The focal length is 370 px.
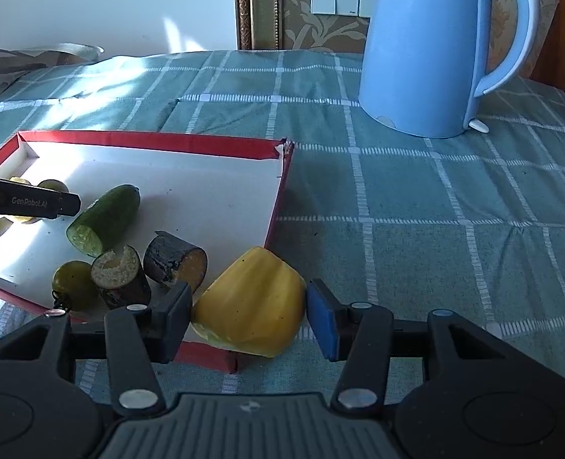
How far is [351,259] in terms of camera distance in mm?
274

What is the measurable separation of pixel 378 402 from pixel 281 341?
7.8 centimetres

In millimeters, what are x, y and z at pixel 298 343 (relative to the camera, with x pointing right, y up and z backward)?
(11, -71, -226)

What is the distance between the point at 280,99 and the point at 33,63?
52.6 cm

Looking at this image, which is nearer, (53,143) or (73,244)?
(73,244)

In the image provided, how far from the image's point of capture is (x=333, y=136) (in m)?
0.39

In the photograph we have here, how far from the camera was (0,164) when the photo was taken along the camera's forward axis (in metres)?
0.32

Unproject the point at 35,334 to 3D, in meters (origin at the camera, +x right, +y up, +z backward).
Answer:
(-0.058, -0.026, -0.072)

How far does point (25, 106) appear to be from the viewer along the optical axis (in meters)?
0.45

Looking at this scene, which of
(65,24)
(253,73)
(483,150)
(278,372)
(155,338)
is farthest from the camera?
(65,24)

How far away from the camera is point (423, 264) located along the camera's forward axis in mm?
271

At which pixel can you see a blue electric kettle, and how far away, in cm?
(437,37), 32.8 cm

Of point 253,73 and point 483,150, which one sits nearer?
point 483,150

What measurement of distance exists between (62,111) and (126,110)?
0.11 metres

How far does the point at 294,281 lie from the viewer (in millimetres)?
145

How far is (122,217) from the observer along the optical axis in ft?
0.89

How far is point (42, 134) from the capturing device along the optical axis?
1.114 ft

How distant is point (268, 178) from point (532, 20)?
1.019 feet
